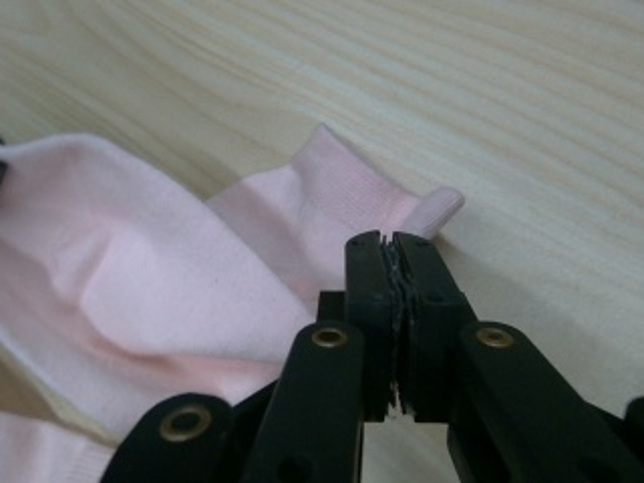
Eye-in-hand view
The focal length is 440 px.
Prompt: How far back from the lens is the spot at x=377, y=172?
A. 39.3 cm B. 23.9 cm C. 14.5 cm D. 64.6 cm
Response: C

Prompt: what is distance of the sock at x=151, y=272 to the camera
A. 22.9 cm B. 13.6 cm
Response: B

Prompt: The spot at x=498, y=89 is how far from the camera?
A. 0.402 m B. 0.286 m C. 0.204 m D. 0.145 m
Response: D

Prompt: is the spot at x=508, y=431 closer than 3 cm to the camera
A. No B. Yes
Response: A

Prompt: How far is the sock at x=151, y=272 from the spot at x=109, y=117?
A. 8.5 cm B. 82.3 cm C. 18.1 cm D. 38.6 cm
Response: A

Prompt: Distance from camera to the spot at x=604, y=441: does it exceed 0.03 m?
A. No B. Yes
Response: B

